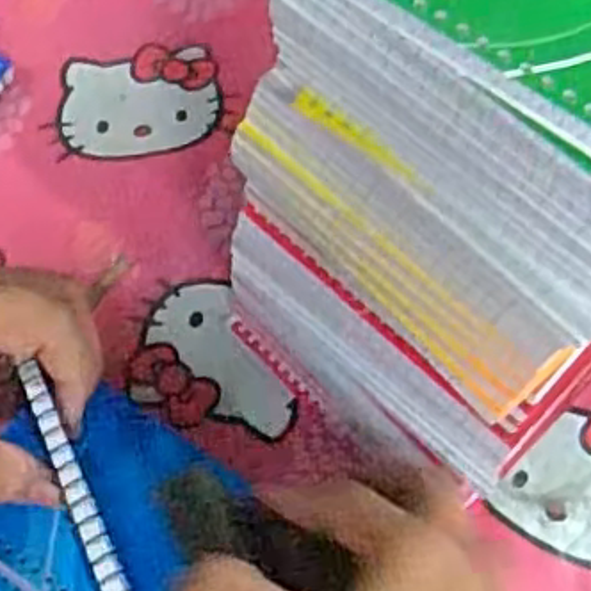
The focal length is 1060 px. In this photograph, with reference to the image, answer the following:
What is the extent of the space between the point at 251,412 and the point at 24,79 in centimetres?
21.2

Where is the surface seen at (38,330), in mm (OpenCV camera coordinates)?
(-82, 11, 337)

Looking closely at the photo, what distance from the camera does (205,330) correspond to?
1.578ft

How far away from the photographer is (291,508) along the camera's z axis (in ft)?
1.200

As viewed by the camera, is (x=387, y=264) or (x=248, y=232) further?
(x=248, y=232)

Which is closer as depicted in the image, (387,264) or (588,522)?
(387,264)

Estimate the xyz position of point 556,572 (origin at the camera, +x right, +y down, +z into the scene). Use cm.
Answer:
(10.7, 11.4, 44.1)

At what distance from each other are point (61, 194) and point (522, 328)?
10.39 inches

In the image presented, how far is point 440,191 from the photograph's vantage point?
31.7 centimetres

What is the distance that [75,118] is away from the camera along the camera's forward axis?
0.529 meters

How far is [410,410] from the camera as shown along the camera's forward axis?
1.299 ft

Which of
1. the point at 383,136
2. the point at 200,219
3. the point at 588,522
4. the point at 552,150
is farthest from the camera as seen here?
the point at 200,219

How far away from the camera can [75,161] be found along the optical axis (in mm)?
519

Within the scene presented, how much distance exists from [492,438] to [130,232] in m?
0.209

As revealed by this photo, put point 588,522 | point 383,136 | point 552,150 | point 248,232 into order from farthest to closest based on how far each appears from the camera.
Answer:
point 588,522, point 248,232, point 383,136, point 552,150

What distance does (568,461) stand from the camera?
0.467m

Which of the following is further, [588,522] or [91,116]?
[91,116]

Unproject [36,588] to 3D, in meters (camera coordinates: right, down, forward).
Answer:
(-0.099, 0.111, 0.402)

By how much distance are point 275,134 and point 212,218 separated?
153 millimetres

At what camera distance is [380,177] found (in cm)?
33.4

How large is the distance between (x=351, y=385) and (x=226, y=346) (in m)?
0.079

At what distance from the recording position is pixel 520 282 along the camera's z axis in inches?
12.44

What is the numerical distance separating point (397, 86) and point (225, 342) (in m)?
0.209
